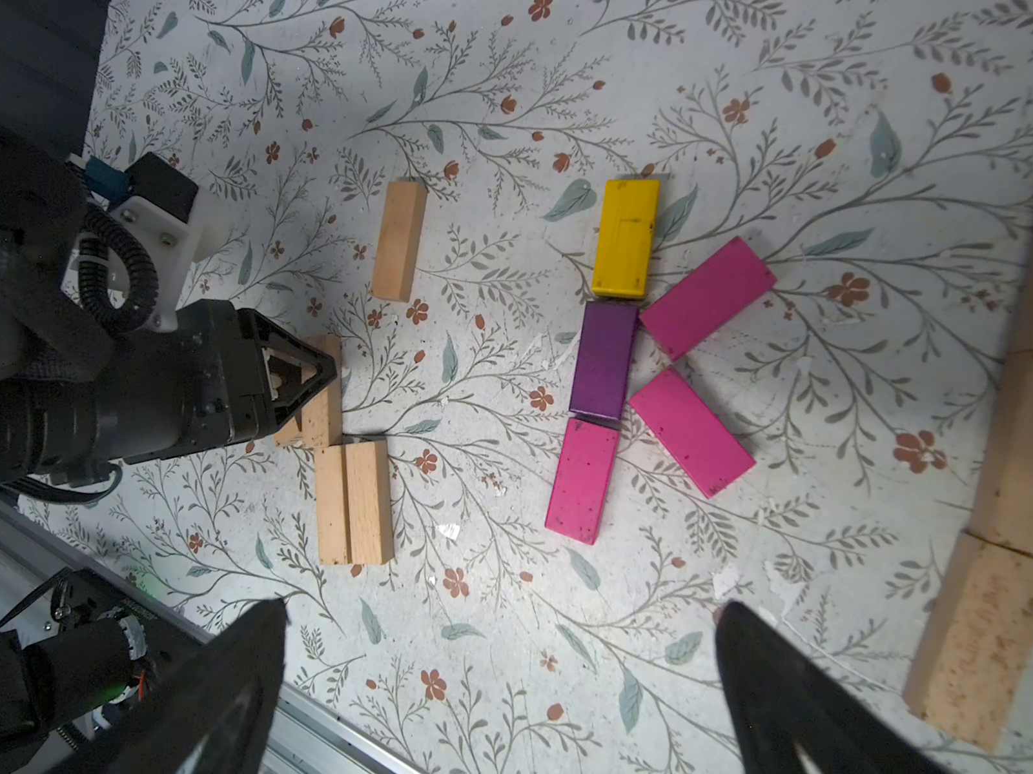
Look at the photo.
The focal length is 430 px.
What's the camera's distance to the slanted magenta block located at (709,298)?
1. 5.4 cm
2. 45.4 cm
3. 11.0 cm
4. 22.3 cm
4
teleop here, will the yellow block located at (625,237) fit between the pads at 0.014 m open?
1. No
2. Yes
1
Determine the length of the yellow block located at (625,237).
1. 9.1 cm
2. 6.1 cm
2
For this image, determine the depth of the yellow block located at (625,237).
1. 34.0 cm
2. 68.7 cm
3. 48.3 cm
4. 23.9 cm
4
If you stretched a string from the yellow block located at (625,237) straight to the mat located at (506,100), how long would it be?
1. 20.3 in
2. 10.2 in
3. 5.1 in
3
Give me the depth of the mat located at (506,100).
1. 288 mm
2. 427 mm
1
